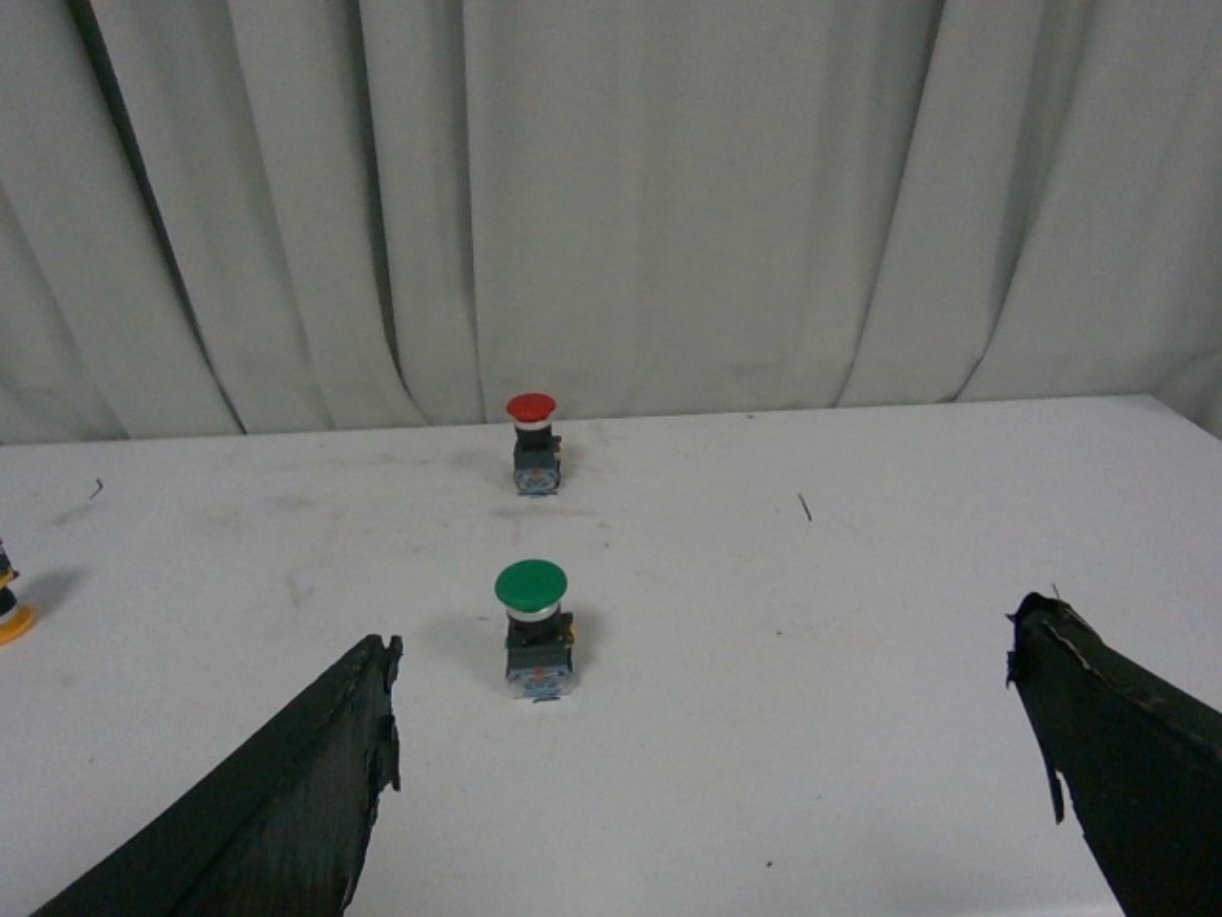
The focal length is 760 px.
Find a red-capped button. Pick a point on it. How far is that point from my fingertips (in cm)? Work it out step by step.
Where the fingertips would meet: pixel (672, 638), depth ≈ 10.0 cm
Red-capped button: pixel (527, 409), depth ≈ 58.2 cm
Forward = object depth - fingertip depth = 58.2 - 10.0 = 48.2 cm
Right of the fingertips ≈ -7.3 cm
Down from the fingertips ≈ -6.7 cm
Straight-line distance = √(forward² + right² + down²) = √(48.2² + (-7.3)² + (-6.7)²) = 49.2 cm
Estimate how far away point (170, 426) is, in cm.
70.4
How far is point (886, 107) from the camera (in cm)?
57.3
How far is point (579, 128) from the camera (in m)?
0.564
